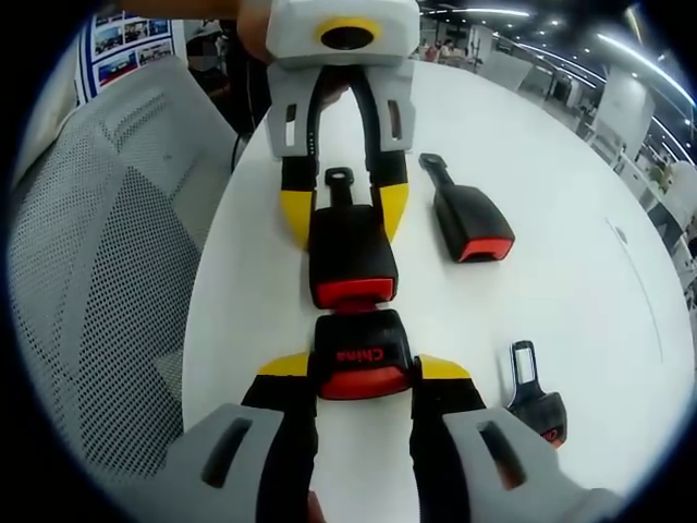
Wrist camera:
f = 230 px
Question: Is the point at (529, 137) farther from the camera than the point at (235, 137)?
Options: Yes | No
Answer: Yes

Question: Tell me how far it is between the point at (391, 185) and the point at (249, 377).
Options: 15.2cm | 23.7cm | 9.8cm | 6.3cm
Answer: 15.2cm

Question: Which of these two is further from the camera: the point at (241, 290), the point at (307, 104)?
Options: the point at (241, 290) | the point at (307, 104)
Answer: the point at (241, 290)

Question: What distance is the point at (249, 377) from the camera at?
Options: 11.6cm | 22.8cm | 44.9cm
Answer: 11.6cm

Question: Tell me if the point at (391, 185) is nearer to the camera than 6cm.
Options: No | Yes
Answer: No

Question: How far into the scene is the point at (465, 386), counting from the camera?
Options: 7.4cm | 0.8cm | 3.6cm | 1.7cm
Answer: 7.4cm

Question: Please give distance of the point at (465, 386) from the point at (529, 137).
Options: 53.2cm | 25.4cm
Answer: 53.2cm

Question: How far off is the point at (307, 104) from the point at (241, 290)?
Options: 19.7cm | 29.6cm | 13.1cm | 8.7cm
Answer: 13.1cm

